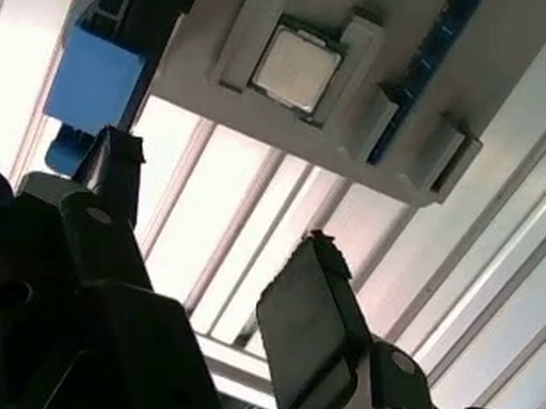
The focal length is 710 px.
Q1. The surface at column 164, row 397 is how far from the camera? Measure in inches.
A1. 3 inches

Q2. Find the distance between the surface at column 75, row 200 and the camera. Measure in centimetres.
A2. 11 centimetres

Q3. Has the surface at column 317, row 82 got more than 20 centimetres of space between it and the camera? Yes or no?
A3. yes

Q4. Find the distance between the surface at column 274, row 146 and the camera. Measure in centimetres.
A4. 37 centimetres

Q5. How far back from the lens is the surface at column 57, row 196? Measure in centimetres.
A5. 11 centimetres

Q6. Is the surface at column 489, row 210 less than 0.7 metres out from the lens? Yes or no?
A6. yes

